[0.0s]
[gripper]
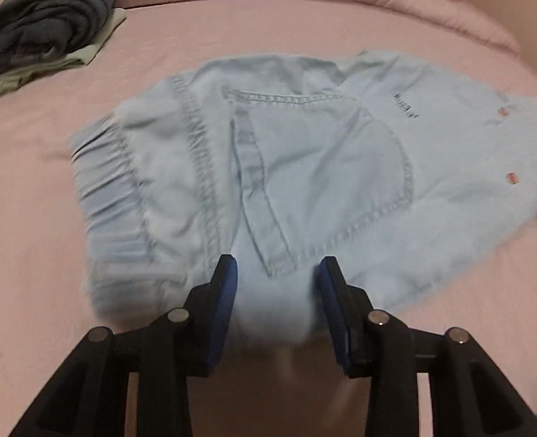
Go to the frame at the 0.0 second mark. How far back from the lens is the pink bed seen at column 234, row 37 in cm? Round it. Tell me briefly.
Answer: That's 25 cm.
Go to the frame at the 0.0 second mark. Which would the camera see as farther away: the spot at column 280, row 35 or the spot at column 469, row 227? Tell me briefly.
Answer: The spot at column 280, row 35 is the farther one.
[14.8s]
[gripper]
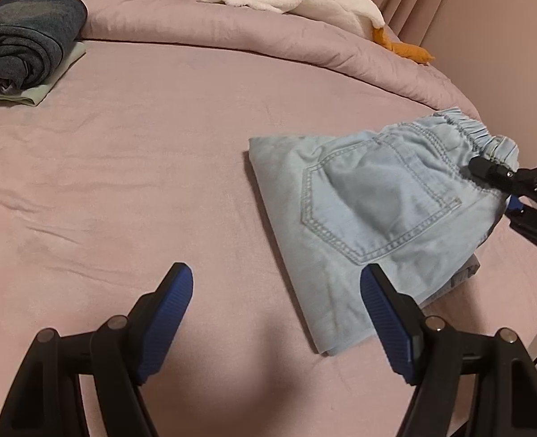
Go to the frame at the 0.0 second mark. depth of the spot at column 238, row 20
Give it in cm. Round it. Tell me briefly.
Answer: Somewhere near 28 cm.
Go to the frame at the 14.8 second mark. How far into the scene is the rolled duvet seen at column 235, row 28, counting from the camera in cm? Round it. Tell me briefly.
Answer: About 42 cm.
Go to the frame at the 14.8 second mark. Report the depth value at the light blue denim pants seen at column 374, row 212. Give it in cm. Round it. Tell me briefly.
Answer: Somewhere near 20 cm.
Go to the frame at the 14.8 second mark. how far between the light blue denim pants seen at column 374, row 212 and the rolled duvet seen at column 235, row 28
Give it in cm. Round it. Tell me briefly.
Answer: ~44 cm
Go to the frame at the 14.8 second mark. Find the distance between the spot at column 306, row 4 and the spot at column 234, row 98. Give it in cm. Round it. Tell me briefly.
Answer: The distance is about 44 cm.
